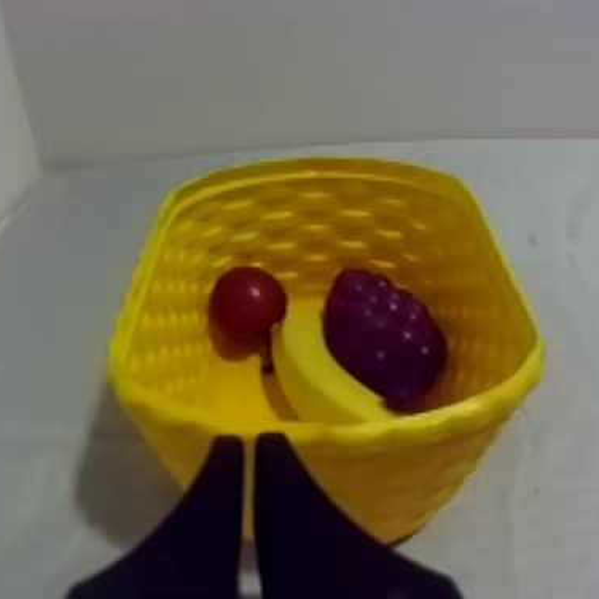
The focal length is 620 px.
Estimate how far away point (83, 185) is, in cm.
70.6
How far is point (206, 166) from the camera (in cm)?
68.0
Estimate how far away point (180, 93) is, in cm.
69.0
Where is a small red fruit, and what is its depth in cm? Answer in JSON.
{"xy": [247, 305], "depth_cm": 39.5}
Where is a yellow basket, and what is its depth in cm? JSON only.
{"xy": [303, 217], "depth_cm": 42.2}
